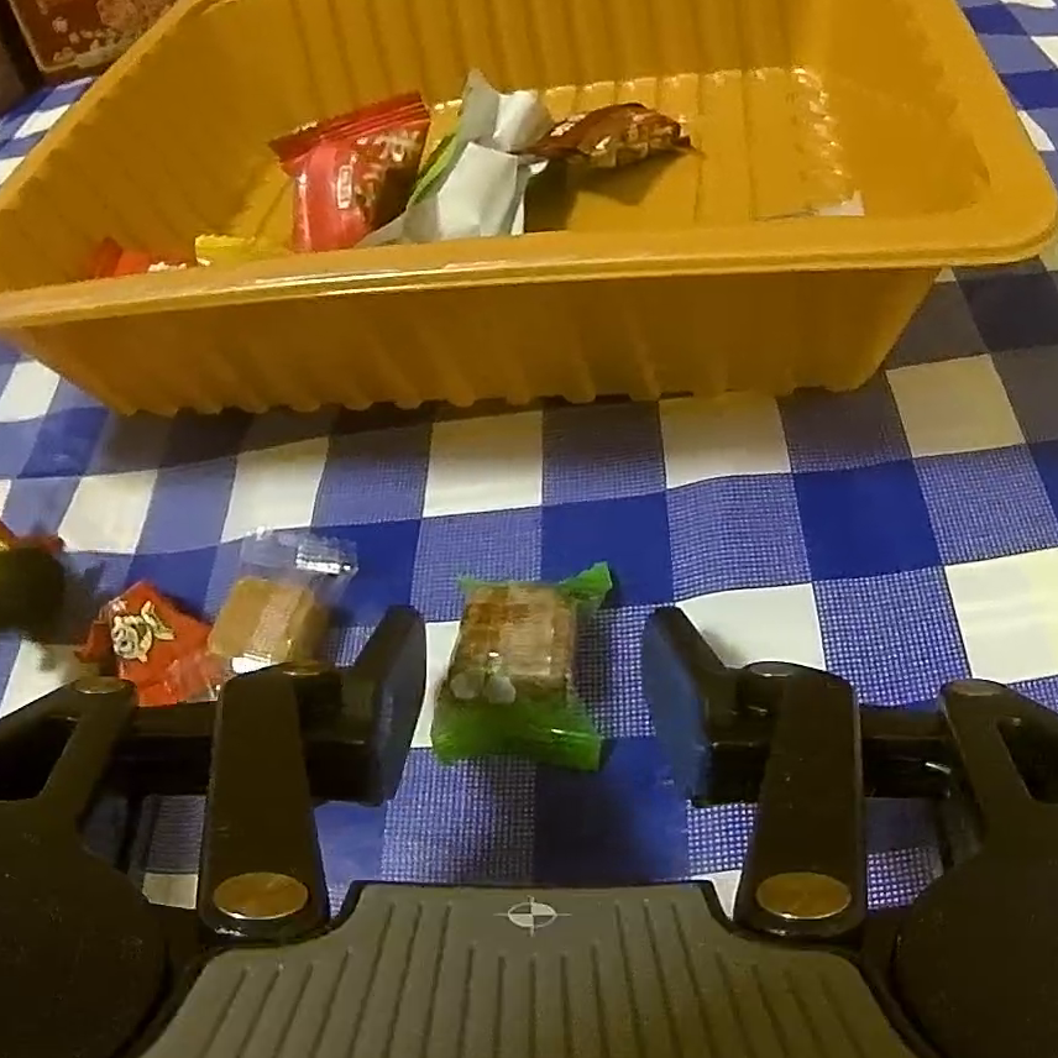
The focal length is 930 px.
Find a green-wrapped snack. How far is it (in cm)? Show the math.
Location: (508, 698)
Opposite edges: (516, 755), (526, 582)
Apparent size = √((526 - 516)² + (755 - 582)²) = 173 px
True size ≈ 3.2 cm
Distance = focal length × true size / apparent size = 930 × 3.2 / 173 = 17.2 cm
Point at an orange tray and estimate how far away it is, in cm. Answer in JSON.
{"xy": [782, 17], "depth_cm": 30.1}
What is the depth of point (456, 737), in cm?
15.9
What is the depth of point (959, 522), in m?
0.177
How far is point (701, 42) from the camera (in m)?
0.313
